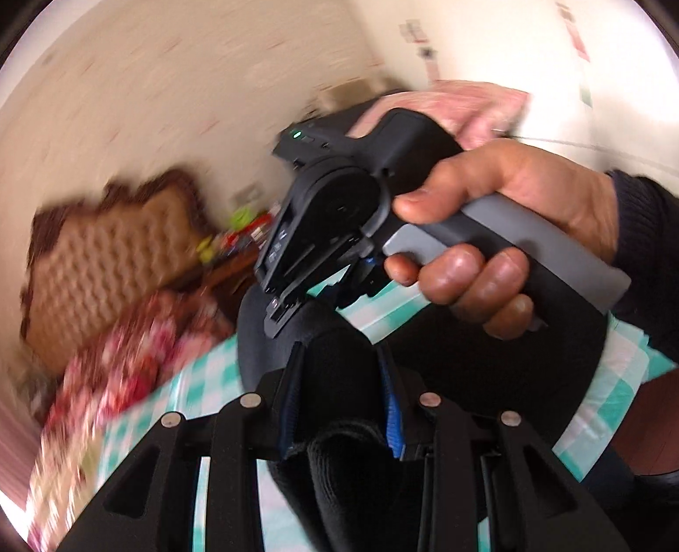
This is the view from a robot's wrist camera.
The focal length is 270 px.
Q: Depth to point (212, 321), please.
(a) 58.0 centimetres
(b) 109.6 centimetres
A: b
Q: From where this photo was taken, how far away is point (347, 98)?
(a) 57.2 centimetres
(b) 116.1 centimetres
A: b
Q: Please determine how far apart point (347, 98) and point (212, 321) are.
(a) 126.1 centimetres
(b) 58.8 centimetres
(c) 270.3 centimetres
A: a
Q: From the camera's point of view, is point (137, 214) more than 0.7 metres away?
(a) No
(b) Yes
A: b
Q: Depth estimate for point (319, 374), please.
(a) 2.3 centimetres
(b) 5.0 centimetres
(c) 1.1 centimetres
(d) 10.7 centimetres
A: d
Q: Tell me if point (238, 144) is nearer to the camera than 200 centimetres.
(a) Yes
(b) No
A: a
